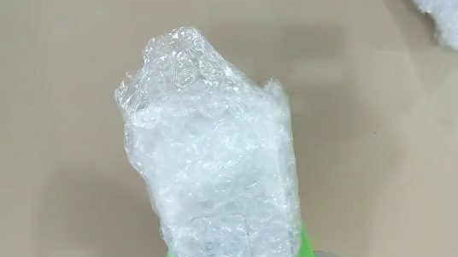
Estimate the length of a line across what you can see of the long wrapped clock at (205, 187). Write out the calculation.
Actual size ~ 5.4 cm
Edges: (150, 199), (295, 170)
Apparent size = sqrt((295 - 150)**2 + (199 - 170)**2) = 148 px
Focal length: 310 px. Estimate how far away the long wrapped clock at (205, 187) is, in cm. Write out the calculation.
Distance = focal length * actual size / apparent size = 310 * 5.4 / 148 = 11.3 cm
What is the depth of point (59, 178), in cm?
19.5
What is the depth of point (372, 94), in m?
0.177
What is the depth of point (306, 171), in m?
0.189
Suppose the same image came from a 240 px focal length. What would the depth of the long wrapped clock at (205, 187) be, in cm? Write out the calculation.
Distance = focal length * actual size / apparent size = 240 * 5.4 / 148 = 8.8 cm
